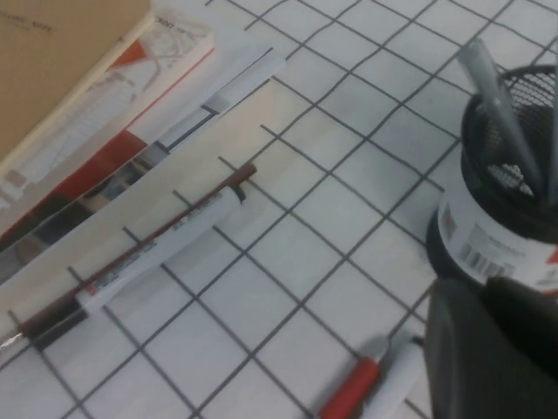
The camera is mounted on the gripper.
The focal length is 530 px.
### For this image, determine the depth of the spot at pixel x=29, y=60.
It's roughly 0.337 m from the lens.

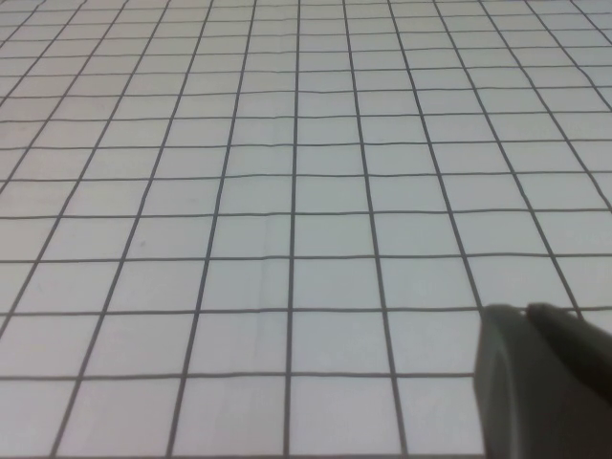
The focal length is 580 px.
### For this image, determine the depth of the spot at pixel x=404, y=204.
It's roughly 0.347 m from the lens.

